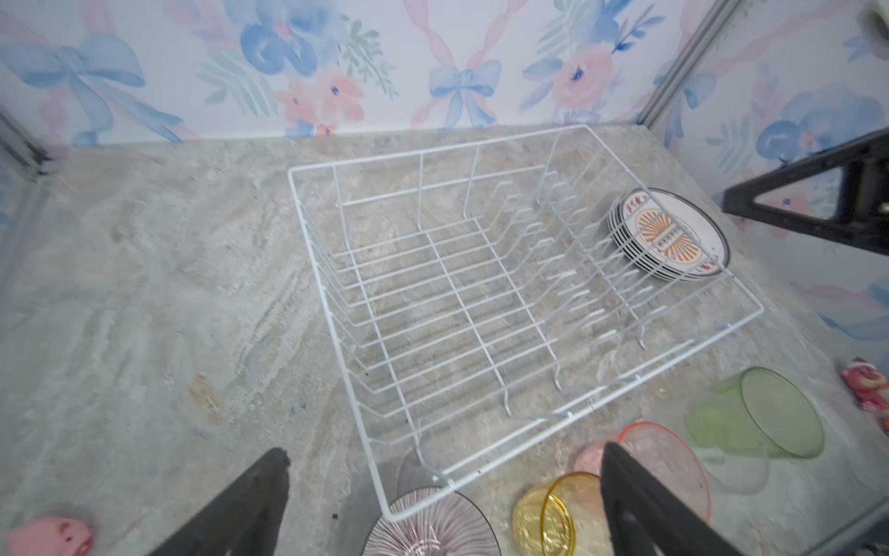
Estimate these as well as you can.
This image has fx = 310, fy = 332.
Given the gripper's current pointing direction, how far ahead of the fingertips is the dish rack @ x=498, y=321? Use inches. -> 11.5 inches.
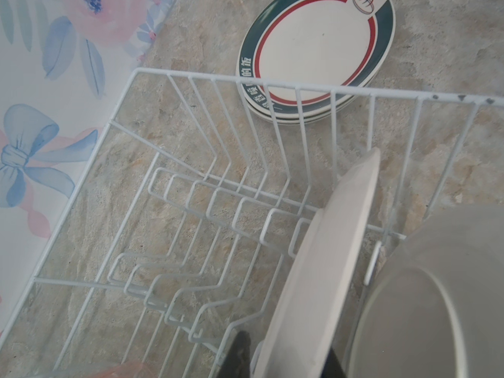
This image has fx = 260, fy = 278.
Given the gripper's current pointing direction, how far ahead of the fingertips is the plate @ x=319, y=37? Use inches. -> 11.5 inches.
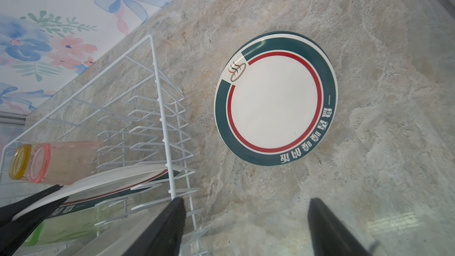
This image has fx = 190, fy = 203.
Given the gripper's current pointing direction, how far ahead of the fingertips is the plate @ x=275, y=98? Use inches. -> 7.3 inches.
